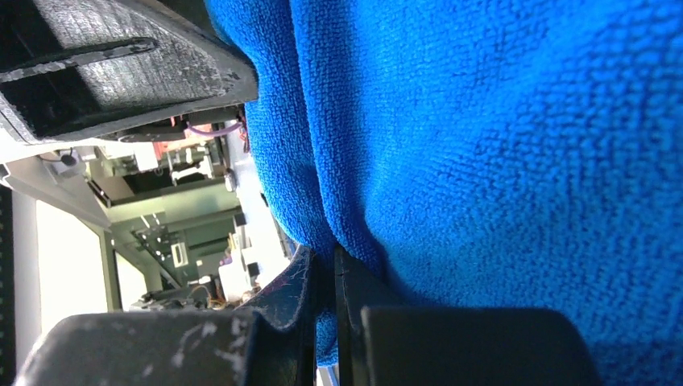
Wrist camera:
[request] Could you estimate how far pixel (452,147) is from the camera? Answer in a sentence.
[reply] Pixel (452,147) sits 7.9 centimetres from the camera.
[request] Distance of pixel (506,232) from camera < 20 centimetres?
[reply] Yes
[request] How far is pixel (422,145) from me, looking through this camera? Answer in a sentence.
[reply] The camera sees pixel (422,145) at a depth of 9.0 centimetres.
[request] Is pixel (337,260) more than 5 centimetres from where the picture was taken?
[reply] Yes
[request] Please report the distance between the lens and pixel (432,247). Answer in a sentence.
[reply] In camera coordinates, pixel (432,247) has a depth of 9.3 centimetres.
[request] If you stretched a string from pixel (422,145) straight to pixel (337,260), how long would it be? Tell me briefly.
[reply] Straight-line distance, pixel (422,145) to pixel (337,260): 4.7 centimetres.
